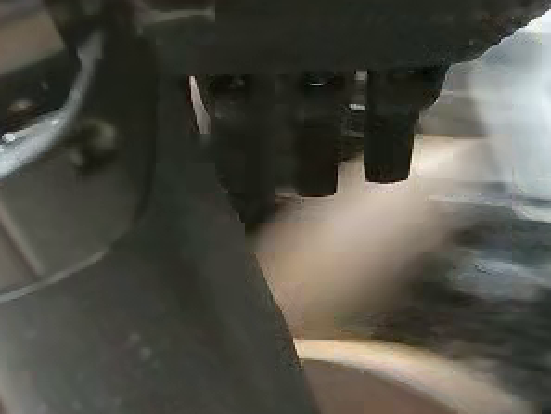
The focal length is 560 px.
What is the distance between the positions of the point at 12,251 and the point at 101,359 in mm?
16

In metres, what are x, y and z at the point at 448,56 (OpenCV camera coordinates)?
(0.024, -0.021, 0.083)

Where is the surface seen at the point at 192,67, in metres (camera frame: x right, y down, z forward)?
(-0.011, -0.018, 0.078)

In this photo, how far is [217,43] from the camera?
7.4 centimetres

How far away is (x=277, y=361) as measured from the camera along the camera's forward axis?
0.080 m

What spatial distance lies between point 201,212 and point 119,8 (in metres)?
0.023

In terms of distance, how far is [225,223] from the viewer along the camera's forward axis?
0.239ft

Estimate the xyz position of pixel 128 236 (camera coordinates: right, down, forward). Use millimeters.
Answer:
(-16, 3, 62)

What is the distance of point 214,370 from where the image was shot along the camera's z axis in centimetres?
7.1

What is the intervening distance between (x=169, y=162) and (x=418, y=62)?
0.040m

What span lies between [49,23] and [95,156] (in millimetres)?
13

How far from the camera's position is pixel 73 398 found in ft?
0.220

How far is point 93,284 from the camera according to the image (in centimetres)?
6.2

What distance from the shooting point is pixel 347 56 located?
8.0cm

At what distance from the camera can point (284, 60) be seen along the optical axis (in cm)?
7.9

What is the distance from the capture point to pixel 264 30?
2.84 inches
